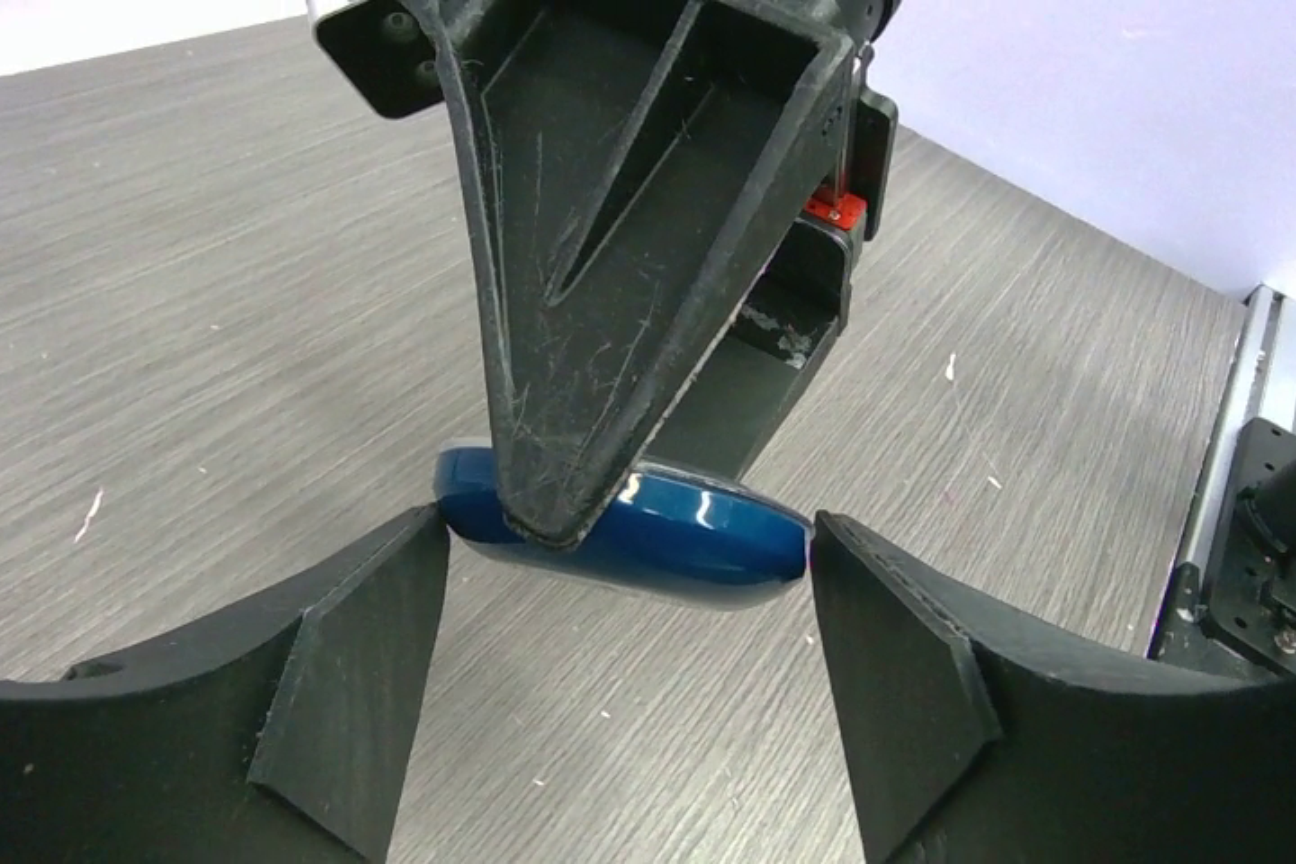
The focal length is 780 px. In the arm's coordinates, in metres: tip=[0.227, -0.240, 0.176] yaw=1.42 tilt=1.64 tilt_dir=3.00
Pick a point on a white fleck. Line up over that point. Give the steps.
White fleck: at (89, 517)
Going straight down, the gripper lands at: (623, 529)
Offset right in the image ≈ -0.186 m
Offset up in the image ≈ 0.095 m
Image right, in the arm's axes = (cos(yaw), sin(yaw)) = (cos(1.42), sin(1.42)) = (0.150, 0.989)
Image up, in the arm's axes = (-sin(yaw), cos(yaw)) = (-0.989, 0.150)
Move = offset right * image right + offset up * image up = -0.186 * (0.150, 0.989) + 0.095 * (-0.989, 0.150) = (-0.122, -0.170) m
Goal = tip + move = (0.227, -0.240) + (-0.122, -0.170) = (0.105, -0.410) m
Length of the move = sqrt((-0.122)^2 + (-0.170)^2) = 0.209 m
Lined up before moving (within 0.02 m)? 0.209 >= 0.02, so no
